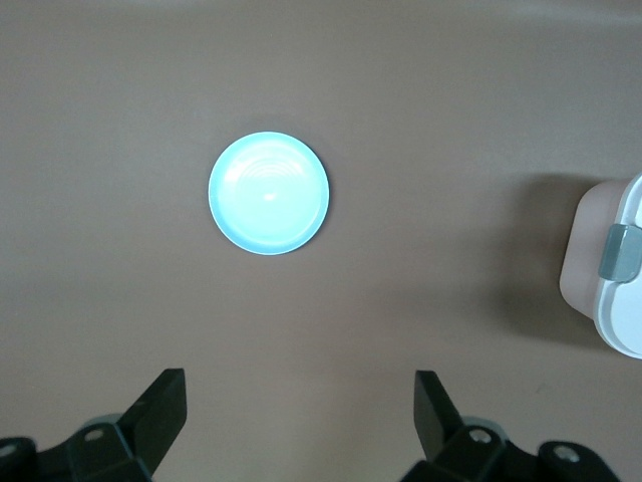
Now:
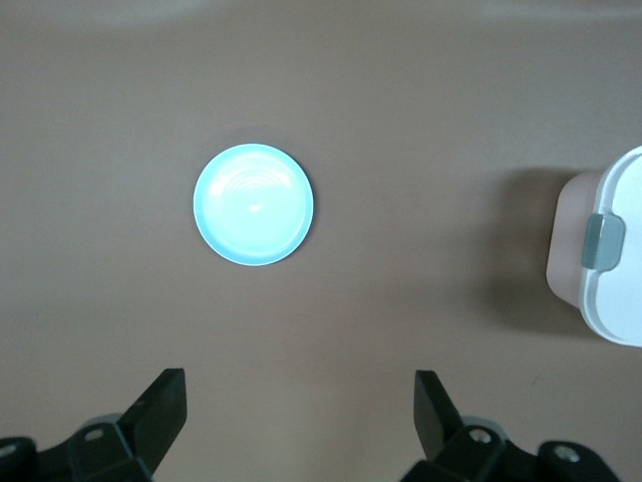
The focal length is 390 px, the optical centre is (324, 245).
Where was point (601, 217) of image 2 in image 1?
[623, 228]
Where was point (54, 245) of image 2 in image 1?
[68, 222]
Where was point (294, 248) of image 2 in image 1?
[307, 239]
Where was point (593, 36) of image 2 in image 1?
[627, 42]
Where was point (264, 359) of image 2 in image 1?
[269, 349]
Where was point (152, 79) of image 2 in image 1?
[175, 61]
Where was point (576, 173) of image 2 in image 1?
[598, 181]
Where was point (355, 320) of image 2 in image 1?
[363, 316]
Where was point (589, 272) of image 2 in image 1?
[606, 283]
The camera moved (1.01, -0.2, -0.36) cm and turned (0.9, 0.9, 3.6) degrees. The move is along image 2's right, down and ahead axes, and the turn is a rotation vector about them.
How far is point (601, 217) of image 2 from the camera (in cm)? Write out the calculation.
Match in image 1: (623, 228)
Lens distortion: small
Corrected for the turn = (623, 228) rotated by (-0.9, -0.9, -3.6) degrees = (612, 216)
Parallax in x = 612 − 601 = 11 px
Pixels from centre = 612 − 324 = 288 px
Depth = (focal length × move right − pixels from centre × move ahead) / parallax = (390 × 1.01 − 288 × (-0.36)) / 11 = (393.9 − (-103.68)) / 11 = 497.58 / 11 = 45.2 cm
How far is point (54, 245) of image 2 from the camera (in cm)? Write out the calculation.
Match in image 1: (68, 222)
Lens distortion: small
Corrected for the turn = (68, 222) rotated by (-0.9, -0.9, -3.6) degrees = (59, 244)
Parallax in x = 59 − 54 = 5 px, too small to triangulate
Depth by eye ≈ 63.1 cm
